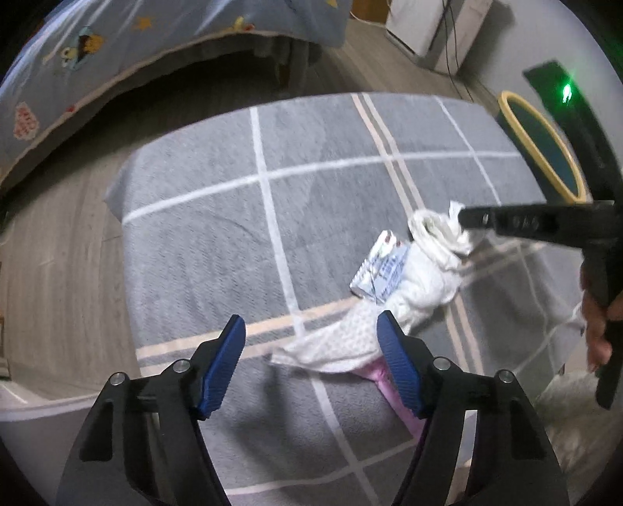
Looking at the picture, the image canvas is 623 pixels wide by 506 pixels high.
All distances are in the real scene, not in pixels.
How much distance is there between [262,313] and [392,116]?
0.806ft

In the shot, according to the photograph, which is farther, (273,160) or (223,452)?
(273,160)

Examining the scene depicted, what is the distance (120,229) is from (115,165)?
220mm

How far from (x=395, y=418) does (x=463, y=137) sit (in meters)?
0.314

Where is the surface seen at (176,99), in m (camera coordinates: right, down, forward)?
(-0.414, -0.479, 0.526)

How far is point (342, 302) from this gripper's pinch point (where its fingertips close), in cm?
4.2

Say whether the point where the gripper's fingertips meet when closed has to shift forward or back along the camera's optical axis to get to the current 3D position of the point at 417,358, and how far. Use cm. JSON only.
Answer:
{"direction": "back", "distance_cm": 5.5}

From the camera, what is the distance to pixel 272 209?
18.3 cm

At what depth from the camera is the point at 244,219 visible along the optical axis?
0.587 ft

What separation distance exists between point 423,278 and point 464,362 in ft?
0.302

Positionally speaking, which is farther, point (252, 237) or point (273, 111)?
point (273, 111)

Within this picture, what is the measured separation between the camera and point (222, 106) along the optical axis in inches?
20.36

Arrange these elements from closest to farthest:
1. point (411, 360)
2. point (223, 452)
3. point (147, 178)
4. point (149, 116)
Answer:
point (411, 360)
point (223, 452)
point (147, 178)
point (149, 116)

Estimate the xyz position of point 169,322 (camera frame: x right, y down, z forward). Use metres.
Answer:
(-0.105, 0.048, 0.149)

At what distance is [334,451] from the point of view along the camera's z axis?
0.426 ft

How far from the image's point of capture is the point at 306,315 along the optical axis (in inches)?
6.37

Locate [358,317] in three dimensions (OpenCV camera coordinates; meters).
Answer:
(0.025, 0.033, 0.127)

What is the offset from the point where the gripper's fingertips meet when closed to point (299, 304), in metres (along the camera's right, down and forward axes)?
(-0.008, -0.002, 0.033)

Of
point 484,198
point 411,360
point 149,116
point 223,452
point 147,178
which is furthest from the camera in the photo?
point 149,116

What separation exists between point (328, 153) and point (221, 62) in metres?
0.795

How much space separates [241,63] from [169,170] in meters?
0.720

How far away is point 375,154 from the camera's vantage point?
209 mm

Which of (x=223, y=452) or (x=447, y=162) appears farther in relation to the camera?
(x=447, y=162)

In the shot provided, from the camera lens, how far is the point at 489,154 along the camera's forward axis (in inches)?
9.02

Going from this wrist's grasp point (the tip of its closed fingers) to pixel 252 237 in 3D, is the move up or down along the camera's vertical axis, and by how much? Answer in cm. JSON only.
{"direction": "up", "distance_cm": 5.0}

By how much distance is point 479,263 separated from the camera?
0.604 feet

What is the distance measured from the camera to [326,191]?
7.56 inches
